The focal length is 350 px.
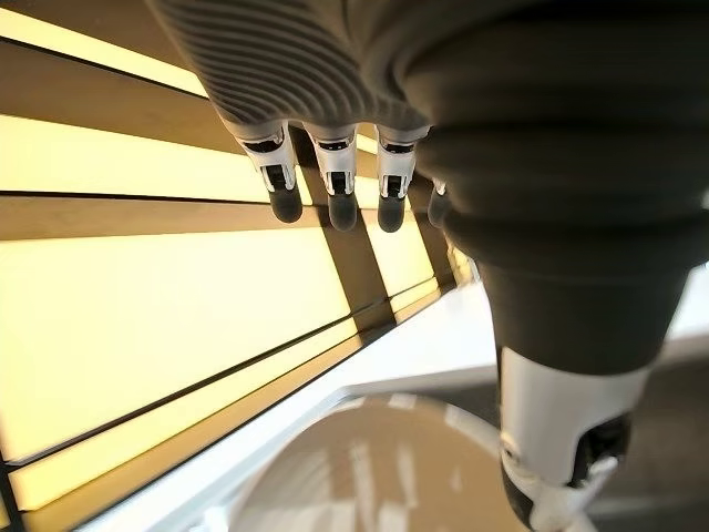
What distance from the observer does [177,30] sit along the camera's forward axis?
0.259 feet

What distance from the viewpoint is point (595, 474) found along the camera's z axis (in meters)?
0.102

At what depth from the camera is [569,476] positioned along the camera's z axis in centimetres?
10.6

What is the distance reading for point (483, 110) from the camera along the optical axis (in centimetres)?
6.1

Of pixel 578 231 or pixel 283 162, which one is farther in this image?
pixel 283 162

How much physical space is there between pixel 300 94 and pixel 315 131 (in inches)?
1.31

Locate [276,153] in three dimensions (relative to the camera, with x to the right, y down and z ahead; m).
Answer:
(-0.037, -0.057, 0.149)

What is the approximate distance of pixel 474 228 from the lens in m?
0.075

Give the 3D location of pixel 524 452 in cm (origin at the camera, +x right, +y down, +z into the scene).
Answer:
(5.1, 5.3, 11.0)

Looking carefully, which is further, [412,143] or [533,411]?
[412,143]

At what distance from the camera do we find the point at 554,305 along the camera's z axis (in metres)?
0.075

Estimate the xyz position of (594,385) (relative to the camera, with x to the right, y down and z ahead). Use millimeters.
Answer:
(54, 23, 82)

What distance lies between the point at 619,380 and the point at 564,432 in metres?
0.022

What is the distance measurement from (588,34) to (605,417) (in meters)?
0.083

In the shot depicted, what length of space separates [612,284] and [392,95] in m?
0.057

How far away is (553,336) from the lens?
7.9 centimetres

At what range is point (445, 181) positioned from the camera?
0.074 m

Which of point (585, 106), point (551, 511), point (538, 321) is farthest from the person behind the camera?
point (551, 511)

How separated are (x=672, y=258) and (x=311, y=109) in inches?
3.67

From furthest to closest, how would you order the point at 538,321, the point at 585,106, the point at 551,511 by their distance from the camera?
1. the point at 551,511
2. the point at 538,321
3. the point at 585,106

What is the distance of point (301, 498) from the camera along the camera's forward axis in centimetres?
20.9

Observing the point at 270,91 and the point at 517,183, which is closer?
the point at 517,183

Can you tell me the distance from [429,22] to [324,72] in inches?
1.48
